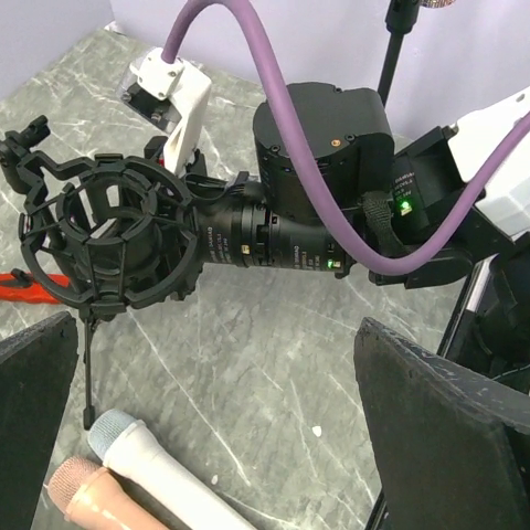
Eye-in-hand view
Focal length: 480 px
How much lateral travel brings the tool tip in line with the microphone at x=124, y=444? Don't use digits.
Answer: left by nine centimetres
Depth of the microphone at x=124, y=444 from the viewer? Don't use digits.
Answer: forty-one centimetres
